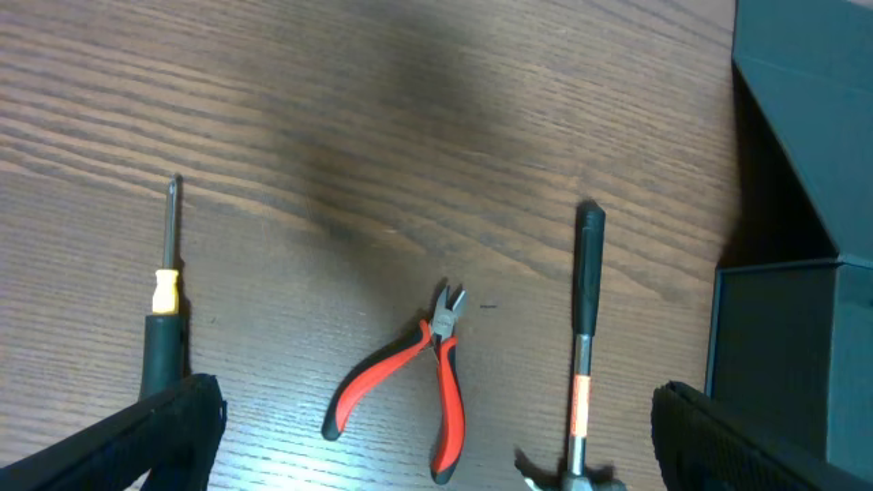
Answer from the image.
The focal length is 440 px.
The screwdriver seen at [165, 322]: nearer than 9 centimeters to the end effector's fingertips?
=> no
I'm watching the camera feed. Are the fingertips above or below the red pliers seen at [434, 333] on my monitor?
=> Below.
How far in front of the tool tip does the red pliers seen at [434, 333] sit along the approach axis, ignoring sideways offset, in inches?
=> Approx. 5.6 inches.
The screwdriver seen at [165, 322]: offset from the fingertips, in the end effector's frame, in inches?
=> Left: 5.5 inches, then down: 2.4 inches, then forward: 4.5 inches.
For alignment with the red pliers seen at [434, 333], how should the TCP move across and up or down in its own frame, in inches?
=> Left: 0.1 inches, then down: 3.5 inches.
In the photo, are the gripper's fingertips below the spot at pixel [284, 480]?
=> No.
